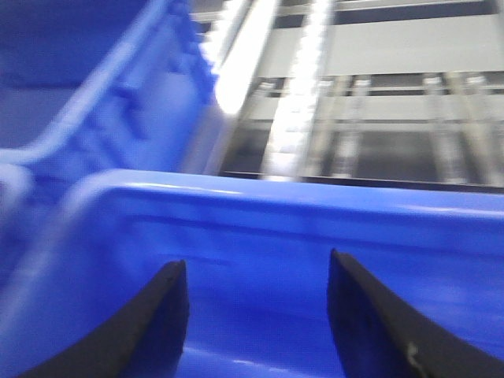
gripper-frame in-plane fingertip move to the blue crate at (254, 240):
0.1 cm left, 5.0 cm down
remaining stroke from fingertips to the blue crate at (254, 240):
11.6 cm
